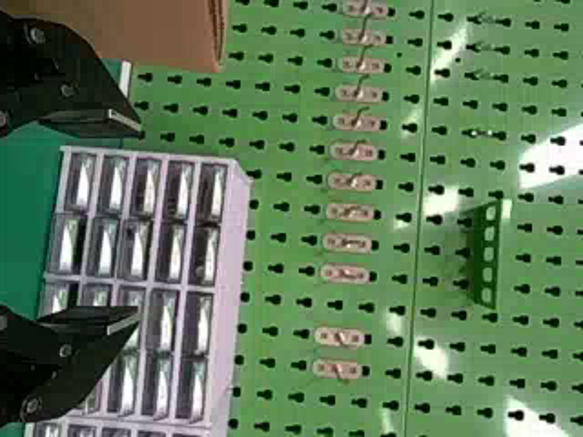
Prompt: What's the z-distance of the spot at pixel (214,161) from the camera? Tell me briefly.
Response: About 55.0 cm from the camera.

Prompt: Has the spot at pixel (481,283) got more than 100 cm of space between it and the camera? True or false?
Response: false

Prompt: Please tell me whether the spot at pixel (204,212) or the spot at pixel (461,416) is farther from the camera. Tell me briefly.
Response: The spot at pixel (461,416), it's more distant.

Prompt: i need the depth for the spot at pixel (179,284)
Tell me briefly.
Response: Estimated at 53.9 cm.

